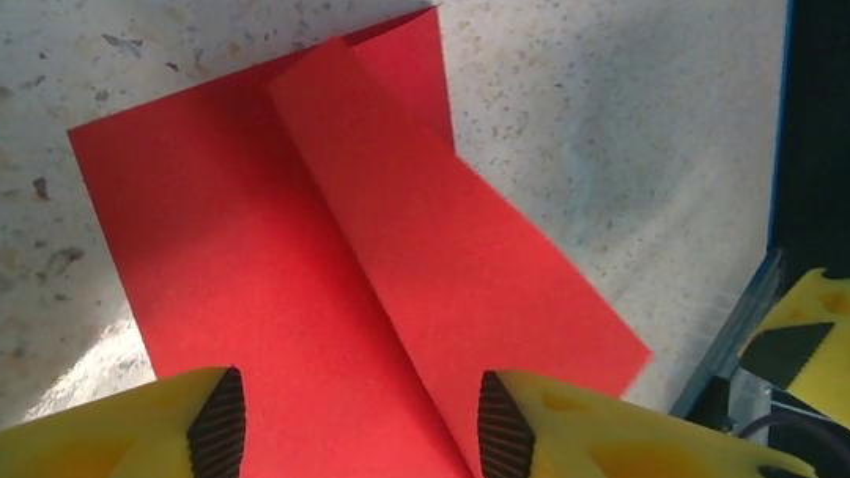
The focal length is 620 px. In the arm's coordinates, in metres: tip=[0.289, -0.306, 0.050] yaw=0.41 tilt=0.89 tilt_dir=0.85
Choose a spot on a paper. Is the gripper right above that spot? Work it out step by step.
Paper: pixel (224, 202)
Where the gripper would land: (218, 334)
Error right in the picture ≈ 0.002 m
Error up in the picture ≈ 0.025 m
Picture right, in the arm's axes = (cos(yaw), sin(yaw)) = (cos(0.41), sin(0.41)) = (0.917, 0.399)
Picture up, in the arm's axes = (-sin(yaw), cos(yaw)) = (-0.399, 0.917)
Move = error right · picture right + error up · picture up = 0.002 · (0.917, 0.399) + 0.025 · (-0.399, 0.917) = (-0.008, 0.024) m
Goal = tip + move = (0.289, -0.306) + (-0.008, 0.024) = (0.281, -0.282) m
Distance to move = √((-0.008)² + 0.024²) = 0.025 m
Lined up (within 0.02 m)? 0.025 ≥ 0.02, so no
